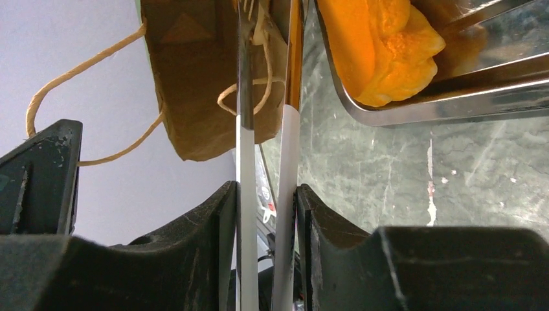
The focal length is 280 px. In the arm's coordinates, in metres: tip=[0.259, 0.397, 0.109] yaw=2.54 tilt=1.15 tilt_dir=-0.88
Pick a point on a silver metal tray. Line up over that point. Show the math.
Silver metal tray: pixel (500, 85)
Going straight down, the gripper lands at: (405, 146)
Error right in the image ≈ 0.041 m
Error up in the image ≈ 0.057 m
Image right, in the arm's axes = (cos(yaw), sin(yaw)) = (cos(2.54), sin(2.54)) = (-0.824, 0.566)
Image up, in the arm's axes = (-sin(yaw), cos(yaw)) = (-0.566, -0.824)
Move = error right * image right + error up * image up = 0.041 * (-0.824, 0.566) + 0.057 * (-0.566, -0.824) = (-0.066, -0.024) m
Target = tip + move = (0.259, 0.397) + (-0.066, -0.024) = (0.193, 0.373) m
Length of the move = sqrt((-0.066)^2 + (-0.024)^2) = 0.070 m
Lined up before moving (within 0.02 m)? 0.070 >= 0.02, so no
